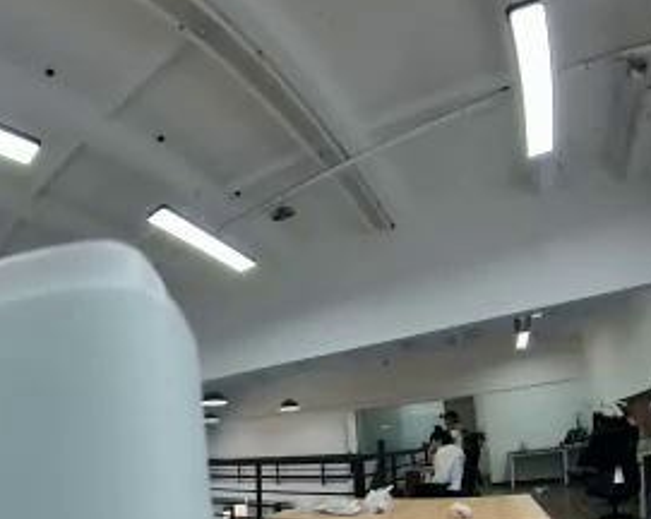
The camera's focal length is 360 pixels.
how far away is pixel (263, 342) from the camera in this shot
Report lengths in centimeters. 433.0 cm
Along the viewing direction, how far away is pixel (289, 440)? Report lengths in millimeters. 4773 mm
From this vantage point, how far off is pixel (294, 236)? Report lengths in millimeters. 4297 mm
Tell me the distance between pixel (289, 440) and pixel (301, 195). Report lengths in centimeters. 331.3 cm
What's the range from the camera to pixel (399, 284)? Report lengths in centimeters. 398.8 cm
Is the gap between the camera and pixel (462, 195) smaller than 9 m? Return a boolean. true
